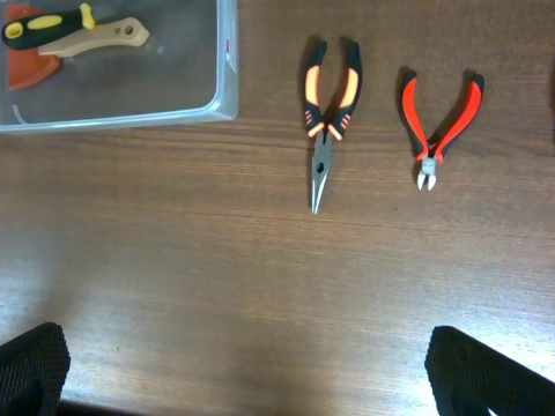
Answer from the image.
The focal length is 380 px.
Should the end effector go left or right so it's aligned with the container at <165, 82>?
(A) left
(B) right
(A)
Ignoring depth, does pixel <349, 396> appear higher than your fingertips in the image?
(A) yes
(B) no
(B)
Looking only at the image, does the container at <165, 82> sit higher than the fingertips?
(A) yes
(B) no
(A)
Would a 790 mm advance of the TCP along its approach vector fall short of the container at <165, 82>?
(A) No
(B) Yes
(A)
